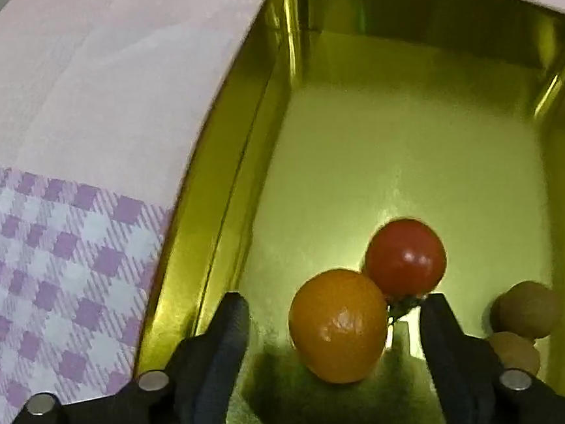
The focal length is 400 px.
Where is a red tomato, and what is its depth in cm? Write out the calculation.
Location: (404, 252)
Opposite edges: (378, 286), (434, 231)
Span in pixels = √((434 − 378)² + (286 − 231)²) = 78 px
True span ≈ 2.9 cm
Distance = focal length × true span ÷ span in pixels = 400 × 2.9 ÷ 78 = 14.9 cm
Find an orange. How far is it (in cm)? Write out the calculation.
Location: (338, 311)
Opposite edges: (289, 326), (387, 326)
Span in pixels = 387 − 289 = 98 px
True span ≈ 3.4 cm
Distance = focal length × true span ÷ span in pixels = 400 × 3.4 ÷ 98 = 13.9 cm
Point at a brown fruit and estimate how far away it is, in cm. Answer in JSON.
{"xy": [527, 311], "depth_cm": 13.7}
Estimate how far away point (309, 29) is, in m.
0.218
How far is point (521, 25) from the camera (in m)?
0.186
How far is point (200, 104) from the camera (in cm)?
20.1
